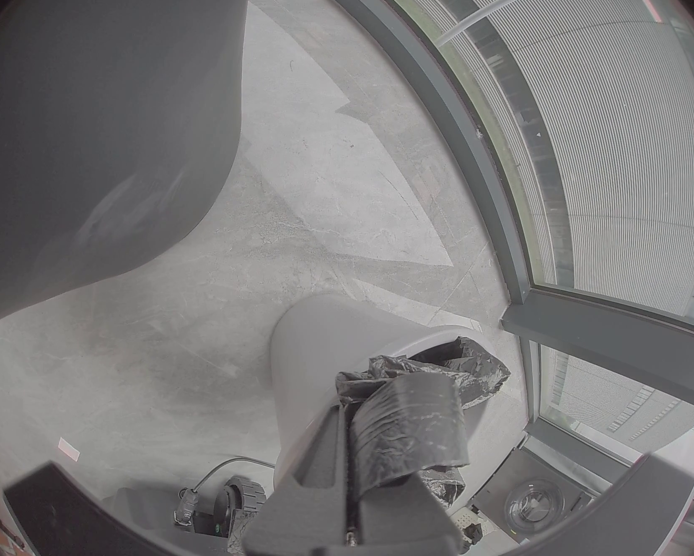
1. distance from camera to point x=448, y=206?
approximately 43 cm
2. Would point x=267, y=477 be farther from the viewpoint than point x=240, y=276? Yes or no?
yes
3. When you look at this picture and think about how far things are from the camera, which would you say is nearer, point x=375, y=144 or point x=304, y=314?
point x=304, y=314
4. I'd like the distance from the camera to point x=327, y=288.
approximately 35 cm
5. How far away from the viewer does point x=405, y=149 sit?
approximately 37 cm
